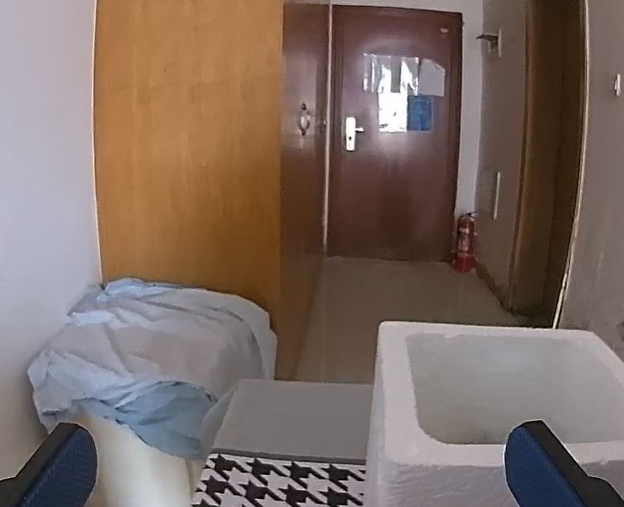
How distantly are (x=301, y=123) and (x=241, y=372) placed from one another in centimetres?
106.3

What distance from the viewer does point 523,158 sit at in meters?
2.65

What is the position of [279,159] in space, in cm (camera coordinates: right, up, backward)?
(-8.9, 26.3, -137.3)

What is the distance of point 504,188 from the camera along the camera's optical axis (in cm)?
305.7

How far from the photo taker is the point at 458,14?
345.2 cm

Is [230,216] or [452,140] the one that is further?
[452,140]

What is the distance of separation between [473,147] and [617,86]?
212.4 centimetres

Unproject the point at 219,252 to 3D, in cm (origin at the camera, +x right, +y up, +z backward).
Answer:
(-27.4, 0.4, -145.3)

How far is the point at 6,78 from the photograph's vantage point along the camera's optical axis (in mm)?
935

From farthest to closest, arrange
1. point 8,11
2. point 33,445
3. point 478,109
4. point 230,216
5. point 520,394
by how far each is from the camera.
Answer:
point 478,109 → point 230,216 → point 33,445 → point 8,11 → point 520,394

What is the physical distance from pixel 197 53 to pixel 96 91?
0.34 meters

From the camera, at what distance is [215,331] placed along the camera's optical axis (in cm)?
124.9

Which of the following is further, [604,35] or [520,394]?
[604,35]

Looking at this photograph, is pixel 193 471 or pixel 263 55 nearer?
pixel 193 471

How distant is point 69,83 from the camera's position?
1209 millimetres

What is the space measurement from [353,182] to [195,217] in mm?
2532

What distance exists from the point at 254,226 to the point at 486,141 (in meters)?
2.62

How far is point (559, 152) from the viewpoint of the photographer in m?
2.54

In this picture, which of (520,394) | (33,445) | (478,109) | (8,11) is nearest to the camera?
(520,394)

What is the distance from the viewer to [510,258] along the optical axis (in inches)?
114.20

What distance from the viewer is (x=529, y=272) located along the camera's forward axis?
276.7 cm

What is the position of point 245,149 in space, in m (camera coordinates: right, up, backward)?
(-0.187, 0.295, -1.372)

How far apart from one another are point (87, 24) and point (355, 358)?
5.795ft
